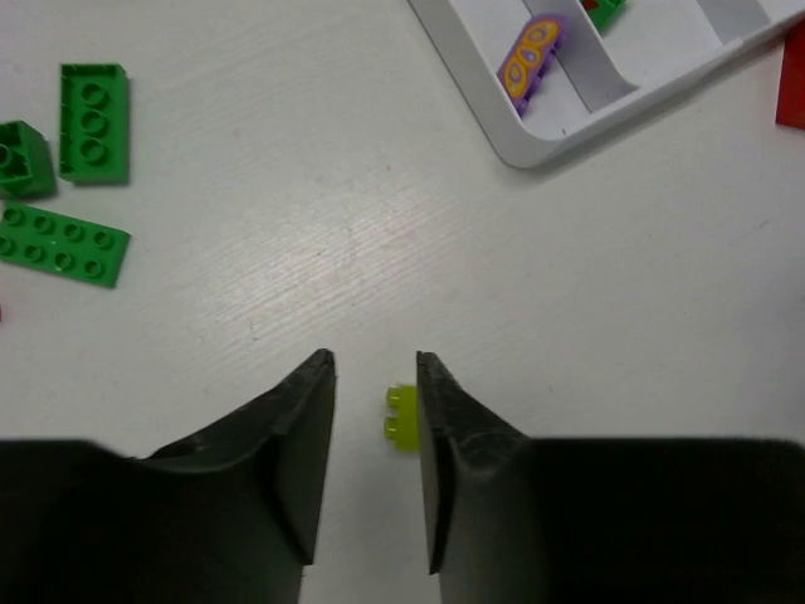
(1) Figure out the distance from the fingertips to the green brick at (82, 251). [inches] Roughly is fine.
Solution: around 8 inches
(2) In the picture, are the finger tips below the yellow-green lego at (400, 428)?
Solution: no
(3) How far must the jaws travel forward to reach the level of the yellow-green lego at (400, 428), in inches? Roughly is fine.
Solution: around 1 inch
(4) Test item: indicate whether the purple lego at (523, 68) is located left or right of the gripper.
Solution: right
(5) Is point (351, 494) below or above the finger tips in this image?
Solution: below
